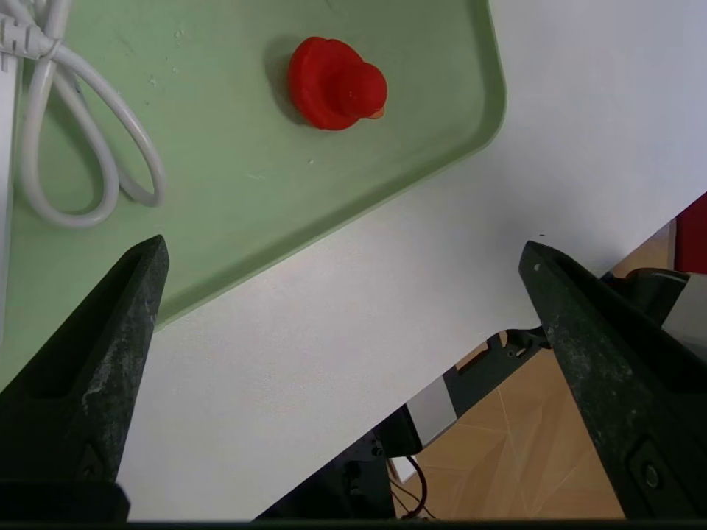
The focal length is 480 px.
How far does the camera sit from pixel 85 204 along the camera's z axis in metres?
0.20

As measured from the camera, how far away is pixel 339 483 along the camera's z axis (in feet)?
1.27

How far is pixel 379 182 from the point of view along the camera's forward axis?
0.29 m

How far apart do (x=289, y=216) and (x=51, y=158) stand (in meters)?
0.12

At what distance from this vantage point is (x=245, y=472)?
0.27 m

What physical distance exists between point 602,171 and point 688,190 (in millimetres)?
156

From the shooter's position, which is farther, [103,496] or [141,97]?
[141,97]

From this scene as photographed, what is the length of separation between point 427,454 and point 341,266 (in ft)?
3.90

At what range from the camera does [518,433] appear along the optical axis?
5.102ft

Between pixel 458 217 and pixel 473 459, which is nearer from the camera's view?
pixel 458 217

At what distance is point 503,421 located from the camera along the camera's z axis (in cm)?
150.0

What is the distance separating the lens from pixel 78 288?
0.20m

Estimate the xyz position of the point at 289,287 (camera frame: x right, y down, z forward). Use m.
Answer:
(-0.037, 0.013, 0.270)

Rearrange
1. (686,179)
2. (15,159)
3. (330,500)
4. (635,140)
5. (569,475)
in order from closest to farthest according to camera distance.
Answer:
(15,159), (330,500), (635,140), (686,179), (569,475)

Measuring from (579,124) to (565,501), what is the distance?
1771 mm

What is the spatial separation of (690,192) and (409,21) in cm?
39.0

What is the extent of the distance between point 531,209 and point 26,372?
36.6 cm

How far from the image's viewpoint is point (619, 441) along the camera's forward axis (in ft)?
0.29

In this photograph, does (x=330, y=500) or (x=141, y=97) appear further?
(x=330, y=500)

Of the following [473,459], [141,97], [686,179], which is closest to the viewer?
[141,97]

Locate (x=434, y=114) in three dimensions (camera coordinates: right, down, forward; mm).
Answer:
(51, -96, 310)

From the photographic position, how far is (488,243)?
14.09 inches

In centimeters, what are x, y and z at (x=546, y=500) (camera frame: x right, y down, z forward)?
(65.9, 81.6, 169.7)
